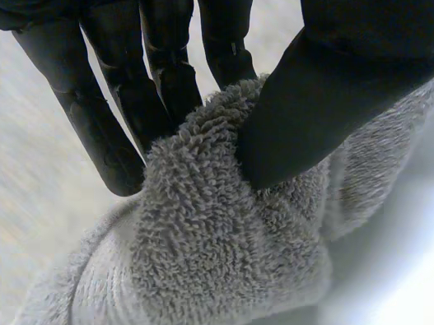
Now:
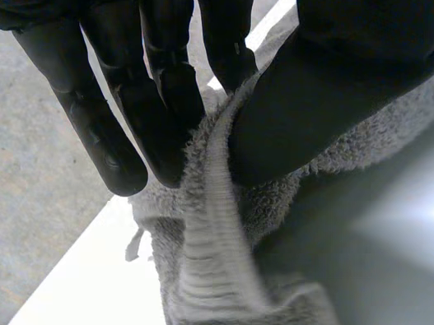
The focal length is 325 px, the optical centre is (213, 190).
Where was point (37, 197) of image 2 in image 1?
[27, 247]
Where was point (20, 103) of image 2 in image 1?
[34, 159]
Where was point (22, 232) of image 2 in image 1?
[4, 279]
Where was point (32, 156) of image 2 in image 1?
[33, 209]
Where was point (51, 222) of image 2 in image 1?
[34, 274]
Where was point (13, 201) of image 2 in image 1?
[4, 248]
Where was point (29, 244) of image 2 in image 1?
[7, 292]
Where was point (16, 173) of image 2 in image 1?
[14, 222]
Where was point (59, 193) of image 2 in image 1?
[49, 248]
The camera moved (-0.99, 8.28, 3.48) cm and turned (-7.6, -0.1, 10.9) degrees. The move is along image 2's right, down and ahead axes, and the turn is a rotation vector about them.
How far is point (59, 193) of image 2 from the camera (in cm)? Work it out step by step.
Match in image 1: (49, 248)
Lens distortion: small
With the camera's turn undone = (49, 248) rotated by (7.6, 0.1, -10.9) degrees = (63, 234)
Disparity in y = 234 − 193 = 41 px
Pixels from centre = 234 − 190 = 44 px
Depth = (focal length × move down − pixels from centre × move ahead) ÷ disparity = (325 × 8.28 − 44 × 3.48) ÷ 41 = (2691 − 153.12) ÷ 41 = 2537.88 ÷ 41 = 61.9 cm
